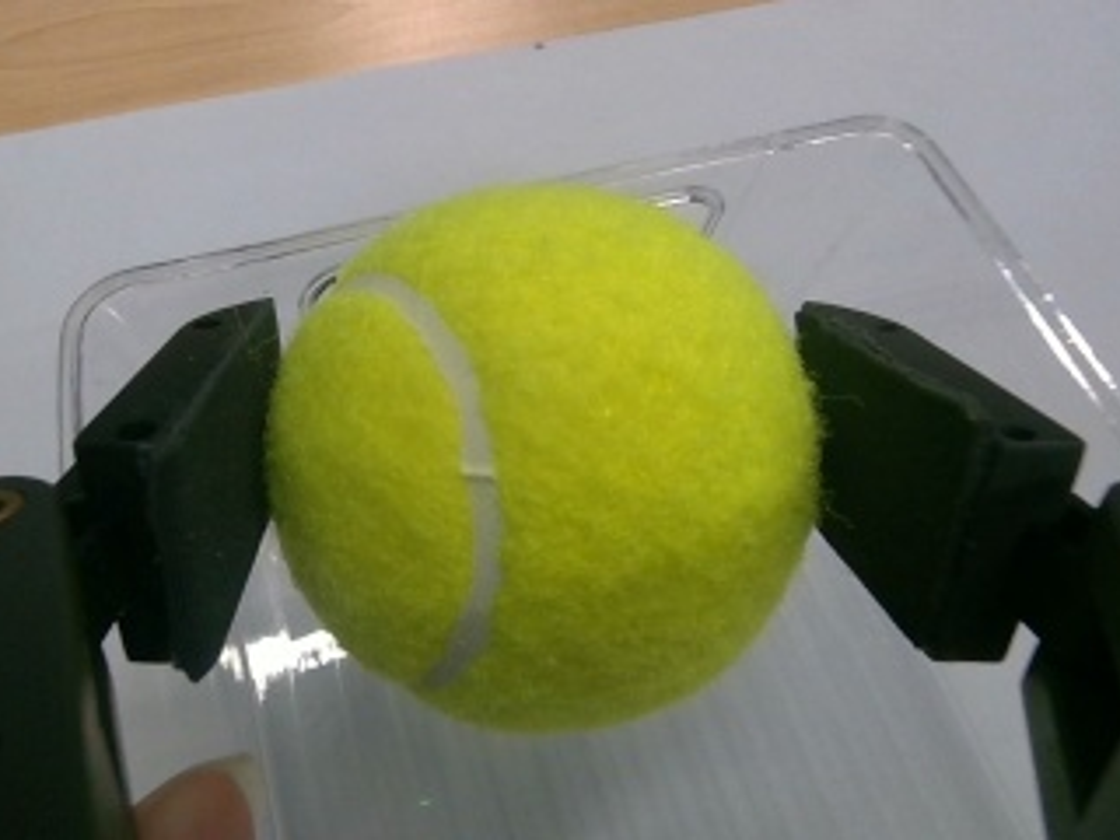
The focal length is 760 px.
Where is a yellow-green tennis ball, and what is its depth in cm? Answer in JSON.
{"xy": [544, 421], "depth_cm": 7.9}
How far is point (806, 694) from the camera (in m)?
0.171
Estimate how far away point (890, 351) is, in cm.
9.1
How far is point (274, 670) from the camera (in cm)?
17.1
